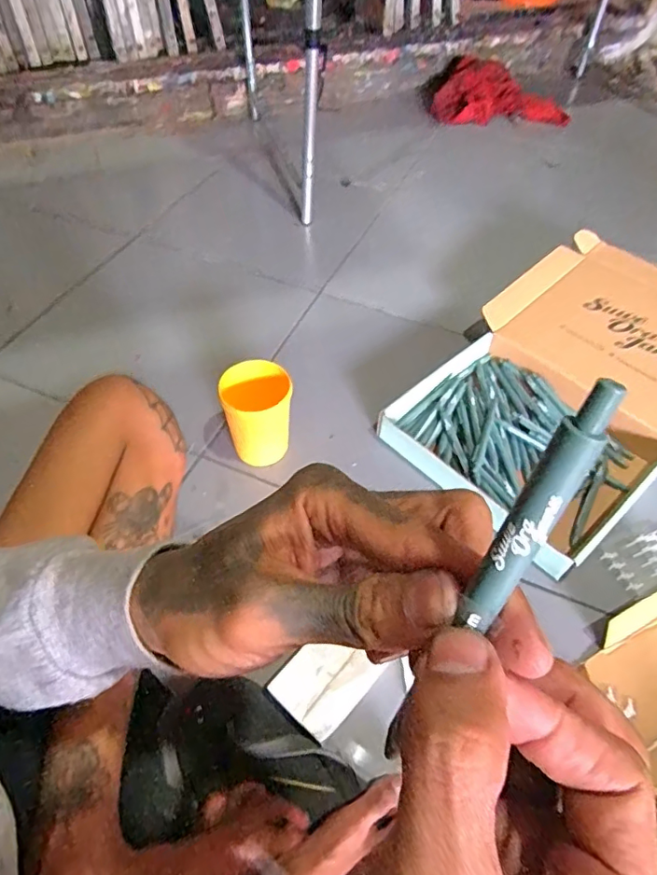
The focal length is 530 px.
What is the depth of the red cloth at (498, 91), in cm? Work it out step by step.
Edge pixels: (428, 112), (568, 114)
Actual size ≈ 36.6 cm
Apparent size = sqrt((568 - 428)^2 + (114 - 112)^2) = 140 px
Distance from the camera = focal length * actual size / apparent size = 530 * 36.6 / 140 = 138.6 cm
